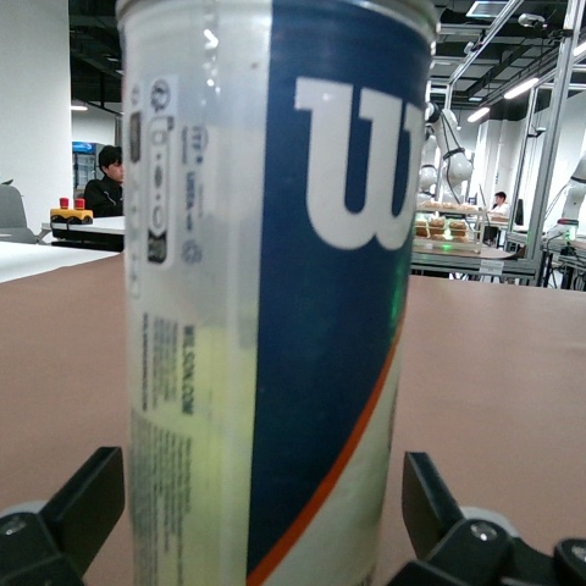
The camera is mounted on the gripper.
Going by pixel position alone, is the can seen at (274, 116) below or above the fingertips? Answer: Above.
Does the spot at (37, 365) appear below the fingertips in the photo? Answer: No.
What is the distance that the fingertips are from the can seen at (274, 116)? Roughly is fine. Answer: 12 centimeters.
